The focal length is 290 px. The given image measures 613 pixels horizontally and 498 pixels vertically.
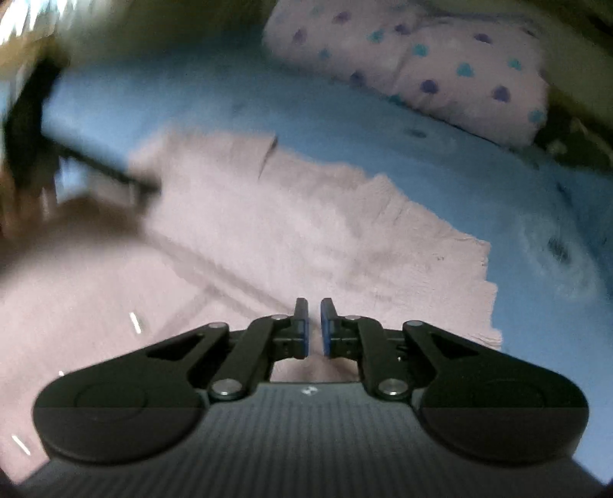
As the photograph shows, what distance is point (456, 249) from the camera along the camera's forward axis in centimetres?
25.3

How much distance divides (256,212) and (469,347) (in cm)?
21.7

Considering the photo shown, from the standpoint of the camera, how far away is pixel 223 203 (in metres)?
0.262

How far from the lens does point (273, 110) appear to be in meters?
0.504

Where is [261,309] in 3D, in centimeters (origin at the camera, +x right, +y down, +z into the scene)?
(-3.6, 5.0, 19.6)

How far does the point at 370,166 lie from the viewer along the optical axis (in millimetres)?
379

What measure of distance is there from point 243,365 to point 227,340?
24 mm

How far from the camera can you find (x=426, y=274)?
0.755 ft

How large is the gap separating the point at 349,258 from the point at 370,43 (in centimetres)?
66.1

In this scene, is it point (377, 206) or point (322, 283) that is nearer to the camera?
point (322, 283)

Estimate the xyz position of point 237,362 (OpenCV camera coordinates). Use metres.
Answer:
(-0.019, 0.032, 0.067)

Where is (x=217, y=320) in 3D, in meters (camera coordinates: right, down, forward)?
(-0.065, 0.057, 0.184)

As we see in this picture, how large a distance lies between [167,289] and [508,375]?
211 millimetres

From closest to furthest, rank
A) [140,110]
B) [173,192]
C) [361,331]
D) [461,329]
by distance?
[361,331] → [461,329] → [173,192] → [140,110]

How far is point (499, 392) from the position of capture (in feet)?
0.151

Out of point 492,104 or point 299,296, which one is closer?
point 299,296

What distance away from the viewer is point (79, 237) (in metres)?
0.209

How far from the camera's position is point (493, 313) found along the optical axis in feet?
0.712

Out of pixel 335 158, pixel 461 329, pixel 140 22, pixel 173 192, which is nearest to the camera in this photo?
pixel 461 329

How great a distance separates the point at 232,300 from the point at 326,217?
119mm

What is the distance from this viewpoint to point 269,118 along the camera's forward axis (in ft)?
1.535

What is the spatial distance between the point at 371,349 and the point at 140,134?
48.8cm

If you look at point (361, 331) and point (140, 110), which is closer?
point (361, 331)
